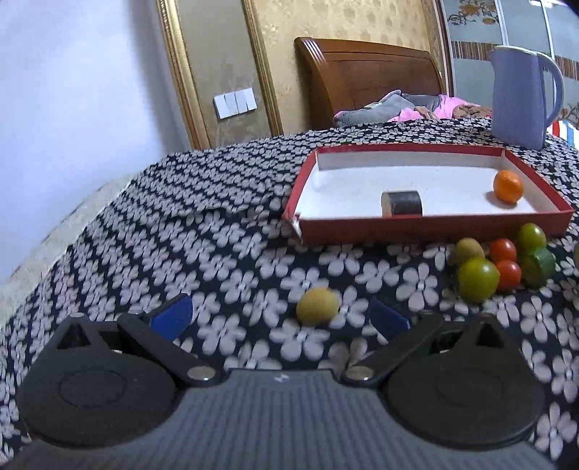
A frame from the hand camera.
Query: From this photo, how wide is the small yellow fruit? Answer in centimetres. No need to be exact.
Result: roughly 3 cm
Query: Say which is nearer to the lens: the dark cylinder or the wooden headboard.
Result: the dark cylinder
Query: Does the dark flowered cloth or the red-walled white tray sit farther from the camera?
Result: the dark flowered cloth
